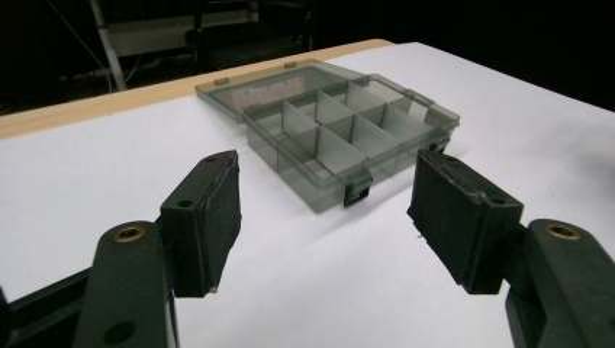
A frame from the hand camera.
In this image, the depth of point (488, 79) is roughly 53.2 cm.
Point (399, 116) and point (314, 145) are 10.3 cm apart.
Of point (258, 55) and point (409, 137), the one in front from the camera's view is point (409, 137).
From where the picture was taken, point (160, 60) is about 196.5 cm away.
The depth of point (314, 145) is 31.6 cm.
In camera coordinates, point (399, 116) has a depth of 34.1 cm.
